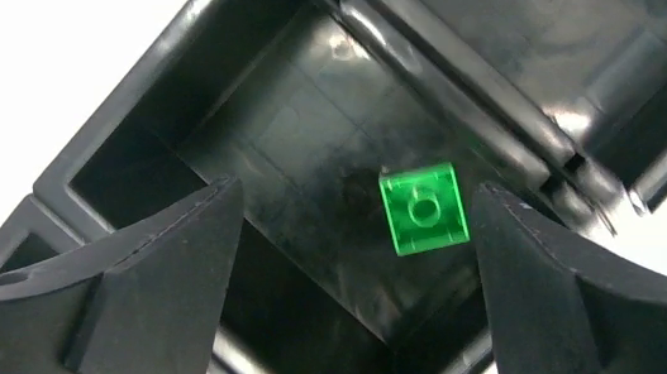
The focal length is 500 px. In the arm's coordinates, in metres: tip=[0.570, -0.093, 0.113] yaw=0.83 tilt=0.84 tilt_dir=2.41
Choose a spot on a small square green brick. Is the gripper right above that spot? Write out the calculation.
Small square green brick: at (420, 199)
Going straight down, the gripper lands at: (362, 163)
Gap right in the image: about 0.025 m
Gap up in the image: about -0.012 m
Image right, in the arm's axes = (cos(yaw), sin(yaw)) = (cos(0.83), sin(0.83)) = (0.675, 0.738)
Image up, in the arm's axes = (-sin(yaw), cos(yaw)) = (-0.738, 0.675)
Move = gap right * image right + gap up * image up = 0.025 * (0.675, 0.738) + (-0.012) * (-0.738, 0.675) = (0.026, 0.010) m
Target = tip + move = (0.570, -0.093) + (0.026, 0.010) = (0.596, -0.083) m
Length of the move = sqrt(0.026^2 + 0.010^2) = 0.028 m
Lined up (within 0.02 m)? 0.028 >= 0.02, so no
